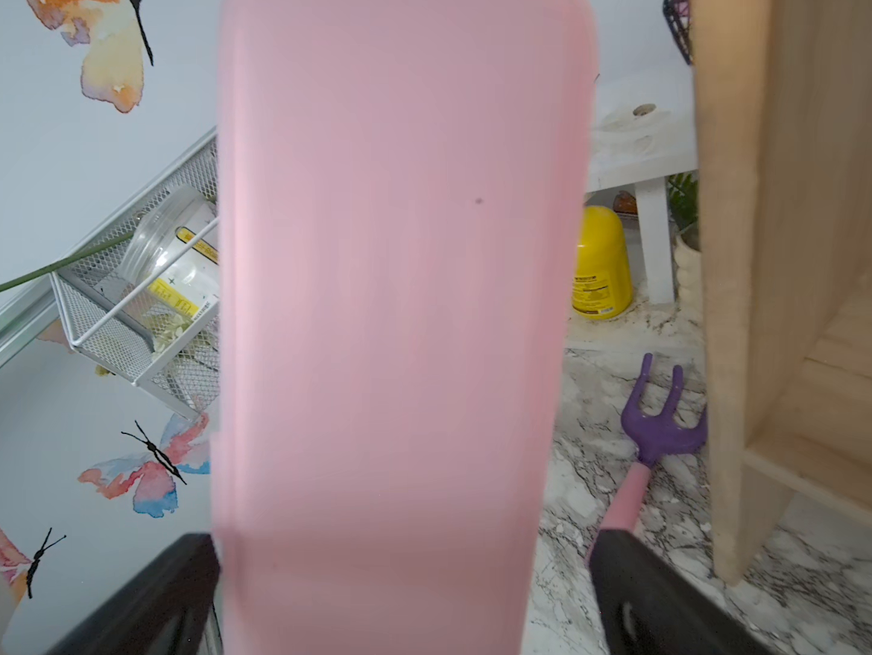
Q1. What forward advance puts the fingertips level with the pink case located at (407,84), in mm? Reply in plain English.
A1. Depth-wise, along the approach, the pink case located at (407,84) lies in front of the fingers by 16 millimeters.

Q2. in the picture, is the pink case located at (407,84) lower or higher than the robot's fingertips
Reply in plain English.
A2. In the picture, the pink case located at (407,84) appears higher than the robot's fingertips.

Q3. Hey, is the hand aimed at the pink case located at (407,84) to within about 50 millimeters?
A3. no

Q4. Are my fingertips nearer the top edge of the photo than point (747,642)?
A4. Yes.

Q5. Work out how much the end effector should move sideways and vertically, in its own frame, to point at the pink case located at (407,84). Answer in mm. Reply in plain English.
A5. The in-plane displacement from the gripper axis to the pink case located at (407,84) amounts to 2 millimeters to the right and 92 millimeters up.

